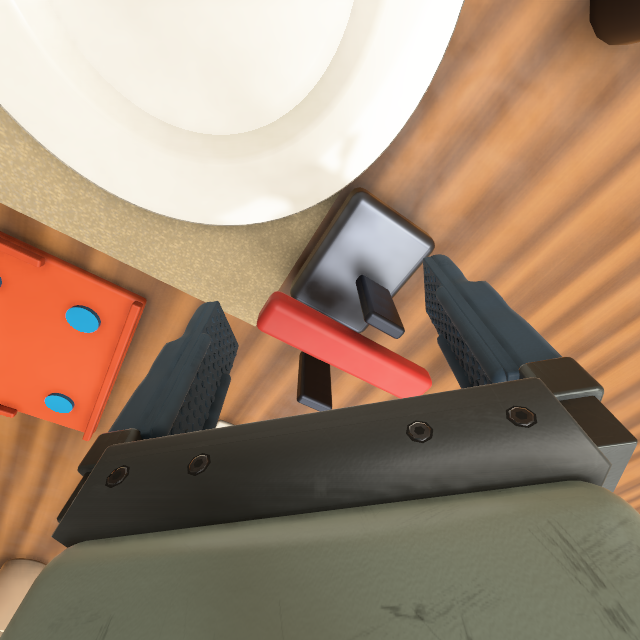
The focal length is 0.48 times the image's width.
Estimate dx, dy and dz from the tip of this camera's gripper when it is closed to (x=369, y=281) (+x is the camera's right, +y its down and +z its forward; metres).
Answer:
(0.037, -0.023, 0.095)

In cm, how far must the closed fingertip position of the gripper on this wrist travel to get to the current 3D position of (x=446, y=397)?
9.5

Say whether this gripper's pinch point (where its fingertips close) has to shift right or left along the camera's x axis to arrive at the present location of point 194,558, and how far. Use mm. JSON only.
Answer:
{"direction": "left", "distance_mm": 21}

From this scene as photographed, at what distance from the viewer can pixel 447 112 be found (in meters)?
0.221

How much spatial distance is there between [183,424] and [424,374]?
0.186m

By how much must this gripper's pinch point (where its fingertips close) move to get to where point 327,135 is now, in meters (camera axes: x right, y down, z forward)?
(0.003, -0.115, 0.059)

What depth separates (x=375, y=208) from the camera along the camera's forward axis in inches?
9.01

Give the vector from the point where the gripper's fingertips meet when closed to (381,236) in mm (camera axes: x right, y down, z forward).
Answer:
(44, -55, 86)

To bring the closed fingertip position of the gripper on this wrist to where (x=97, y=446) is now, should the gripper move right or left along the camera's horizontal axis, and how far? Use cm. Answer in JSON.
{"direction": "left", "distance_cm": 6.1}

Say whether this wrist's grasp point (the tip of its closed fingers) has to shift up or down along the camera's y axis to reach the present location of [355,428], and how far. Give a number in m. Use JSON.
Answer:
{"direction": "down", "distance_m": 0.028}

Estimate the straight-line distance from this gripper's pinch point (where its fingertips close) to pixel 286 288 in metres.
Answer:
0.145

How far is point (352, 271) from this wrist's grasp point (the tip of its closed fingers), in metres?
0.109

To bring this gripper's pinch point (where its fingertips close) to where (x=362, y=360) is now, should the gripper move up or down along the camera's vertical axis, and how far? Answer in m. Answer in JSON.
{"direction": "down", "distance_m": 0.036}

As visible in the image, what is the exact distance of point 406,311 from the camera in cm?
30.8

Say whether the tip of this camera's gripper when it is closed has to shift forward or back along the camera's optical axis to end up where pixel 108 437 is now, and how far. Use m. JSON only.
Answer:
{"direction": "back", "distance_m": 0.066}

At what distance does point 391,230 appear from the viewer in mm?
237

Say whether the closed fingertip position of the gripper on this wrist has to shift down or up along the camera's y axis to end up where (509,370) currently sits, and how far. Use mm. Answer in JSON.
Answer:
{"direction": "down", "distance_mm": 19}

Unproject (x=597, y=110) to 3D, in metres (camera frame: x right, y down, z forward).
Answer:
(0.191, -0.144, 0.221)

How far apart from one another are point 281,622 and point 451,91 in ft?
0.899

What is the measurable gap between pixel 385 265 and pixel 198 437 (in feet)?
0.688
